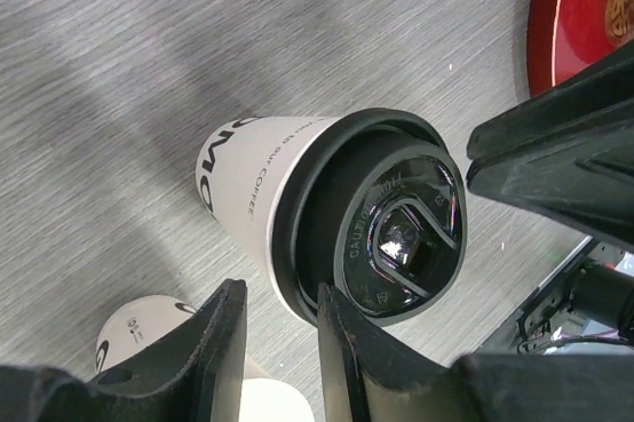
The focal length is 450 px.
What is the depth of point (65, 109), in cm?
20.7
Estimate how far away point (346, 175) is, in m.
0.147
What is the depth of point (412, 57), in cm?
30.4
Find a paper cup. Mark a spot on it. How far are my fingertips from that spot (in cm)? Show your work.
Where the fingertips would meet: pixel (280, 289), depth ≈ 14.9 cm
Paper cup: pixel (262, 168), depth ≈ 16.9 cm
Ahead = object depth - fingertip depth = 16.9 - 14.9 = 2.0 cm
Right of the fingertips ≈ -0.7 cm
Down from the fingertips ≈ -4.3 cm
Distance = √(ahead² + right² + down²) = √(2.0² + (-0.7)² + (-4.3)²) = 4.8 cm
